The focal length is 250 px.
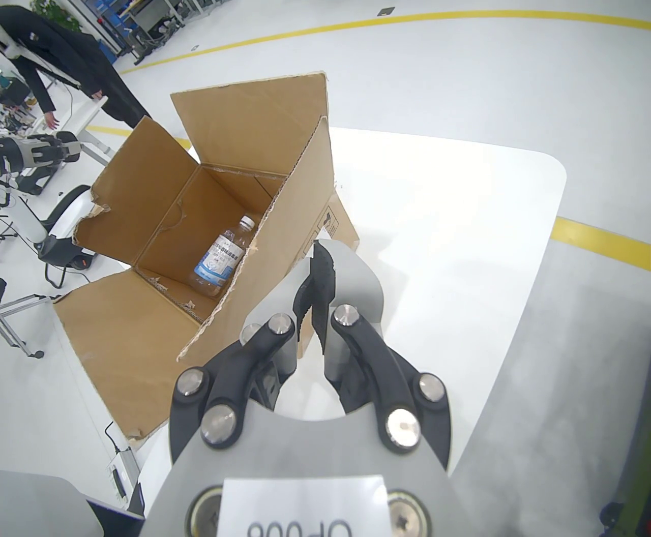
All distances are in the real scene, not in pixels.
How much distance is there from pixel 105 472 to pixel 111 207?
1.630m

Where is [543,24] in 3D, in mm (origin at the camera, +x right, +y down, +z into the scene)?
(1458, -1489, 1258)

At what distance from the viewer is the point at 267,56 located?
2251 mm

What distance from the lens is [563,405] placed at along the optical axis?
66.6cm

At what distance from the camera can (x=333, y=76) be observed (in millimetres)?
1759

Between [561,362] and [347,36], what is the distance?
2.558 metres

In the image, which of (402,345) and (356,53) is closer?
(402,345)

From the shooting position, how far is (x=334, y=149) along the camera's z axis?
1.851ft

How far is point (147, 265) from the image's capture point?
0.448 metres

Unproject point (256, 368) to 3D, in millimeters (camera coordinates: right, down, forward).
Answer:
(-17, 32, 74)

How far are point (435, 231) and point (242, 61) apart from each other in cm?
298.2

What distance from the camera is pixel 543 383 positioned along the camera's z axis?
708 mm

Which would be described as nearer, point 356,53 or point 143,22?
point 356,53

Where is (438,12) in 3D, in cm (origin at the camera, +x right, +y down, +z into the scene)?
(95.3, -186.7, 162.5)

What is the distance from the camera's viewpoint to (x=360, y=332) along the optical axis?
0.081 m

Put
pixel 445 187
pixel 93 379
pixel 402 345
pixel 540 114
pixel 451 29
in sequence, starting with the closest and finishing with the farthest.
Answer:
pixel 93 379 → pixel 402 345 → pixel 445 187 → pixel 540 114 → pixel 451 29

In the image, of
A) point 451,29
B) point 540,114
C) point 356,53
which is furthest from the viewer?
point 356,53

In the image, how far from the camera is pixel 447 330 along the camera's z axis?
13.44 inches

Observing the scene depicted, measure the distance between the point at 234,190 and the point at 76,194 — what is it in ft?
7.162

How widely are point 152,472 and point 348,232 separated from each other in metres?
0.956

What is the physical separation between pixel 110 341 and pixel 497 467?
1.047m

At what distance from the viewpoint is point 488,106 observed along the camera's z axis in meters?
1.186

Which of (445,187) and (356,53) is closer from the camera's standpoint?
(445,187)
